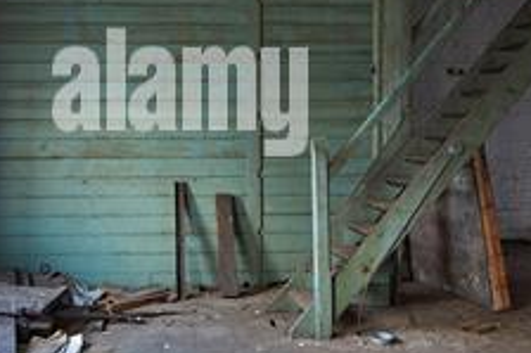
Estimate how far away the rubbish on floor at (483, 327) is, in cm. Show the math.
Opposite edges: (461, 326), (500, 326)
Actual span ≈ 26.7 cm
Span in the image = 500 − 461 = 39 px
Focal length ≈ 720 px
Distance = focal length × actual span ÷ span in the image = 720 × 26.7 ÷ 39 = 492.9 cm
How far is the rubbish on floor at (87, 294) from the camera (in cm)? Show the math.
Opposite edges: (69, 289), (106, 296)
Actual span ≈ 30.2 cm
Span in the image = √((106 − 69)² + (296 − 289)²) = 38 px
Distance = focal length × actual span ÷ span in the image = 720 × 30.2 ÷ 38 = 572.2 cm
